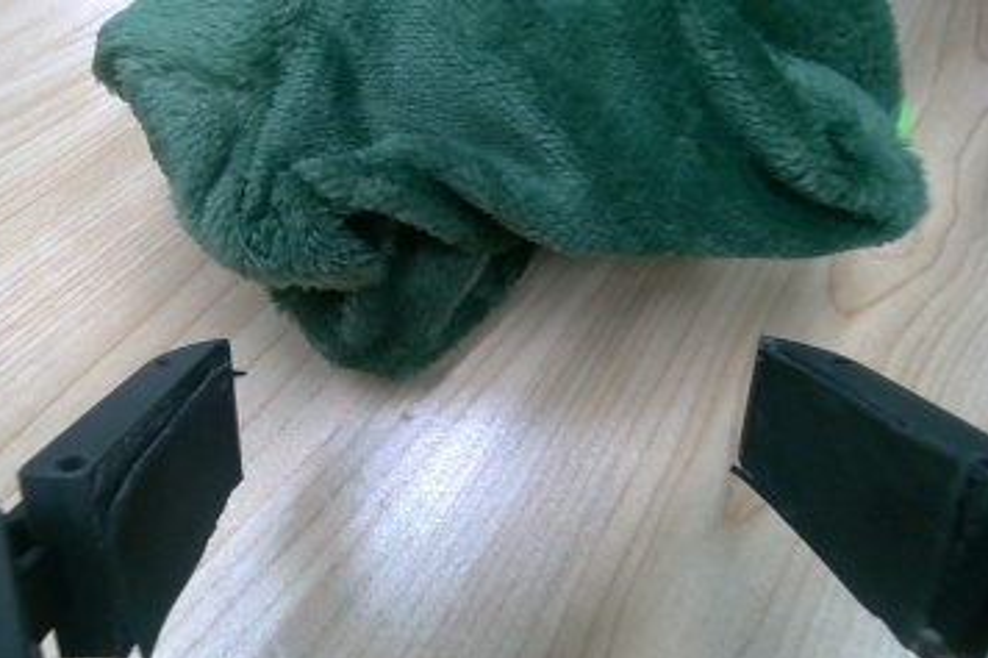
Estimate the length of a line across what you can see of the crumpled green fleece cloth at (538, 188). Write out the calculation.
Actual size ≈ 12.7 cm
Edge pixels: (173, 188), (925, 188)
Size in pixels = 925 − 173 = 752 px
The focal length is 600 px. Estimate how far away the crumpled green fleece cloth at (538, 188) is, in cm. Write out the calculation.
Distance from the camera = focal length × actual size ÷ size in pixels = 600 × 12.7 ÷ 752 = 10.1 cm
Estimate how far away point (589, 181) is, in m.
0.096
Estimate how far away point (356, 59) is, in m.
0.104
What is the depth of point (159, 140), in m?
0.105
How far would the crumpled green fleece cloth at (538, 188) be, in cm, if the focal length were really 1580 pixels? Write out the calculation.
Distance from the camera = focal length × actual size ÷ size in pixels = 1580 × 12.7 ÷ 752 = 26.7 cm
